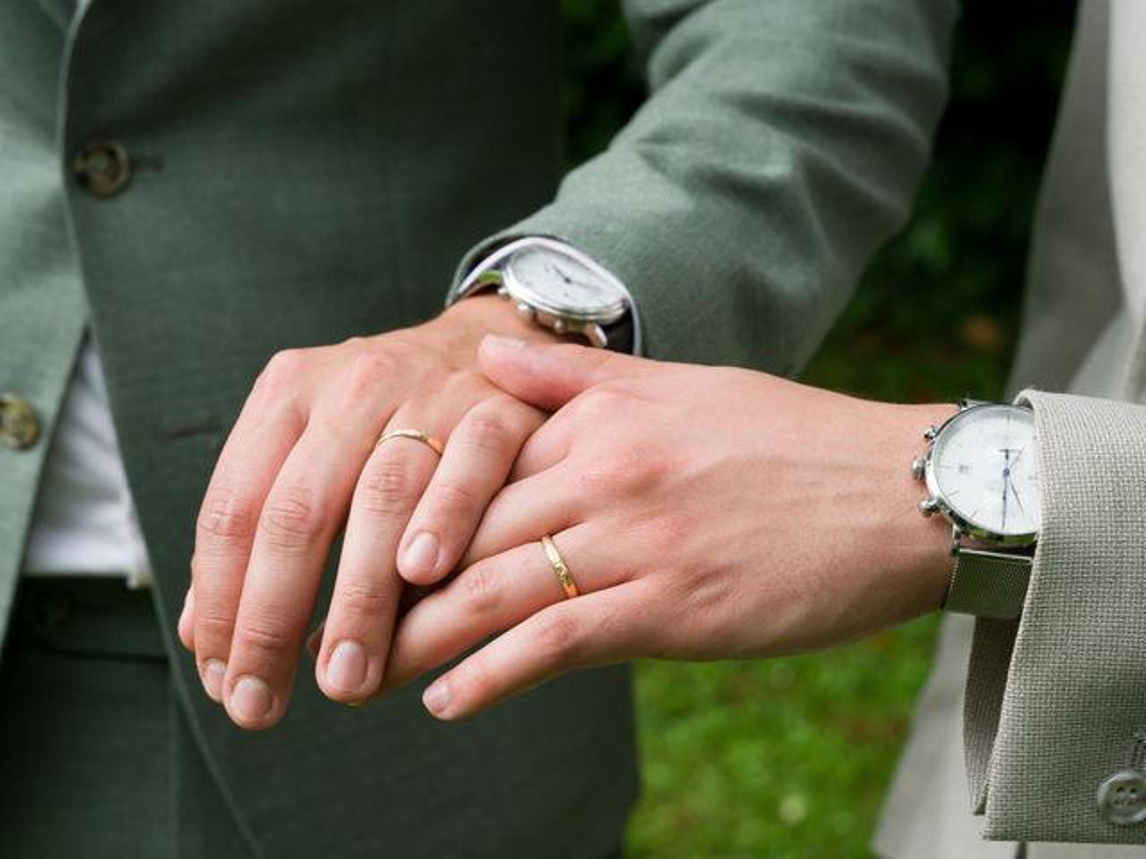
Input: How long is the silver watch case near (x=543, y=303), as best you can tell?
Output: 0.045 metres
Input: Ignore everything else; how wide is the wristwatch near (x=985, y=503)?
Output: 0.032 metres
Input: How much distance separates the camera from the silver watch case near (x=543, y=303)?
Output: 0.673 metres
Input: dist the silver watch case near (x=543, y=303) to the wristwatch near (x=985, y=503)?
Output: 0.147 metres
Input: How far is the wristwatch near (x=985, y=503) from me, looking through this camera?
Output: 0.606 metres
